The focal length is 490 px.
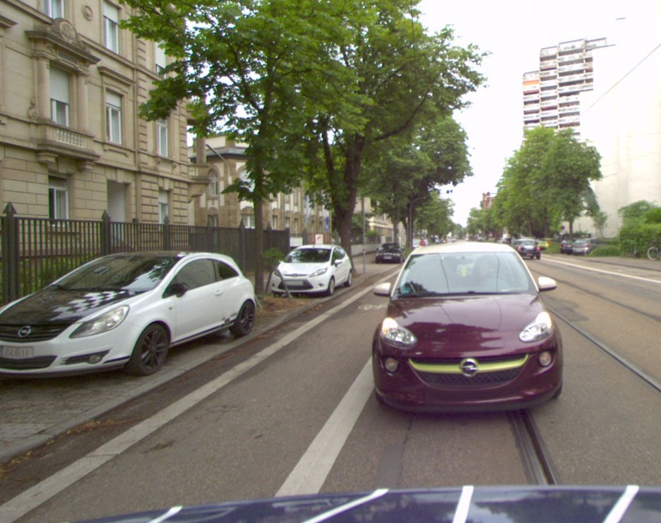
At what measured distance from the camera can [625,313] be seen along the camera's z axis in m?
8.89

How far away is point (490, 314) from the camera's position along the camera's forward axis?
4213 mm

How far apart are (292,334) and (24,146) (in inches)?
567

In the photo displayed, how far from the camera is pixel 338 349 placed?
799 centimetres

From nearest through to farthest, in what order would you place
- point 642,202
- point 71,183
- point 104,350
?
1. point 104,350
2. point 71,183
3. point 642,202

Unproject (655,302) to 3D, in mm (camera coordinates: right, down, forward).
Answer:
(7766, 1025, 10122)

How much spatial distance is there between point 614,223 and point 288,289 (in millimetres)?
54151

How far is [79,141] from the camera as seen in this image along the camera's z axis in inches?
851

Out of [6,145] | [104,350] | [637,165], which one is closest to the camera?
[104,350]

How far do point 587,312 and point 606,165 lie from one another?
54.9 metres

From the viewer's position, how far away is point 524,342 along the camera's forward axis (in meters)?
3.77

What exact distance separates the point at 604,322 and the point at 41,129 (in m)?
19.6

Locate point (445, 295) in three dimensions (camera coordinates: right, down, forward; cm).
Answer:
(143, 42, 579)

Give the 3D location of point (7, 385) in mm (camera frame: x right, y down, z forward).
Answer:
(-3200, 1289, 6404)

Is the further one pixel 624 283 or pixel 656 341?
pixel 624 283

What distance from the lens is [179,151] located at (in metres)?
28.5

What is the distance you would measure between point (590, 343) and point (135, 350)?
5.98 m

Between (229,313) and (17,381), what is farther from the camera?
(229,313)

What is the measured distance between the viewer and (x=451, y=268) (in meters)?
5.21

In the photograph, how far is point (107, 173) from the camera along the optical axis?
77.2 feet

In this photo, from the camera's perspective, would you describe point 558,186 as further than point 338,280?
Yes

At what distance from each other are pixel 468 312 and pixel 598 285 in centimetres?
1208

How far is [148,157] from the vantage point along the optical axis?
2606 centimetres
